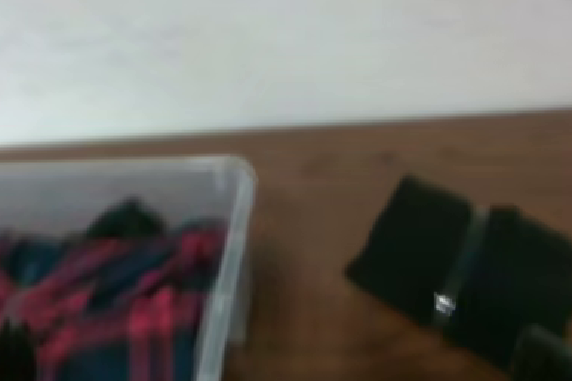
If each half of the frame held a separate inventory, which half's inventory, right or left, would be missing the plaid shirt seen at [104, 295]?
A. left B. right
B.
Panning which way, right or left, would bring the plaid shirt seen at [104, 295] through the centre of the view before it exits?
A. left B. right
A.
